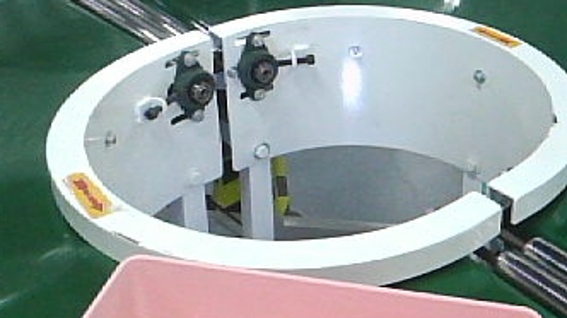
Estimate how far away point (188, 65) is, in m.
1.154
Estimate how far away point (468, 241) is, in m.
0.795
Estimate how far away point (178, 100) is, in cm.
115.7
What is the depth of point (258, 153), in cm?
130.9
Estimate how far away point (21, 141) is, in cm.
102.6
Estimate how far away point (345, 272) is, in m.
0.754
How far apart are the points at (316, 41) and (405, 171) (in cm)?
118.8
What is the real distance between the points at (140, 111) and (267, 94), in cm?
22.9
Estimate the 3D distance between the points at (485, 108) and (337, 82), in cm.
24.0
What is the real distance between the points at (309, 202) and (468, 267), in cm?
143.7
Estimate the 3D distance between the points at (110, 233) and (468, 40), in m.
0.604
